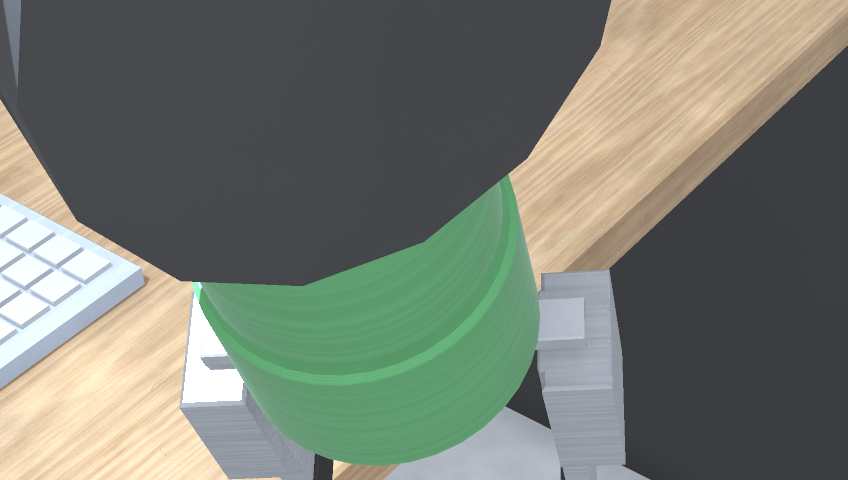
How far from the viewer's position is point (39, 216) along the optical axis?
82.1 cm

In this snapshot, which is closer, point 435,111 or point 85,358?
point 435,111

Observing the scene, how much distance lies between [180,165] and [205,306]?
0.14 metres

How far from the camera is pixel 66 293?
30.38 inches

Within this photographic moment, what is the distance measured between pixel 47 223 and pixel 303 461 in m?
0.35

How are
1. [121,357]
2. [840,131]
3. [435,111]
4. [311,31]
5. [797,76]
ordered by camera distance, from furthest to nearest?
1. [840,131]
2. [797,76]
3. [121,357]
4. [435,111]
5. [311,31]

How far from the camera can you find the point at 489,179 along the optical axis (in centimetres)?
29.2

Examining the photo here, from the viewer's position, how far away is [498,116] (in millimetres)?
285

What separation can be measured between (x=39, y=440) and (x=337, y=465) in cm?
12.7

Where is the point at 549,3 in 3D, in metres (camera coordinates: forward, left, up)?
(0.277, -0.020, 0.038)

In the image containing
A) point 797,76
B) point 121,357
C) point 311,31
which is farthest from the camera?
point 797,76

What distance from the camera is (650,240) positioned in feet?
4.79

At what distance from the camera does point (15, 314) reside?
761 mm

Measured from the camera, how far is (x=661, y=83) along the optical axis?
922 millimetres

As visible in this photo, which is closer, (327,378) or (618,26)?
(327,378)

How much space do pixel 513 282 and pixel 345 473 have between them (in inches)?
12.91

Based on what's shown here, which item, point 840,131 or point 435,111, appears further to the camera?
point 840,131

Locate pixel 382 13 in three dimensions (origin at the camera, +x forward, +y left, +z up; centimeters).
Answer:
(26.2, 0.6, 3.4)

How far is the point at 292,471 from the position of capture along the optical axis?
500 millimetres

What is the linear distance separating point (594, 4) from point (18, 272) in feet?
1.80

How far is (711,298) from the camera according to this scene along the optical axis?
1.45 meters

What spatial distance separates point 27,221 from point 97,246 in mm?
39

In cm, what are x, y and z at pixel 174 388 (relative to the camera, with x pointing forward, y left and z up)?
(74.6, 10.8, -6.4)
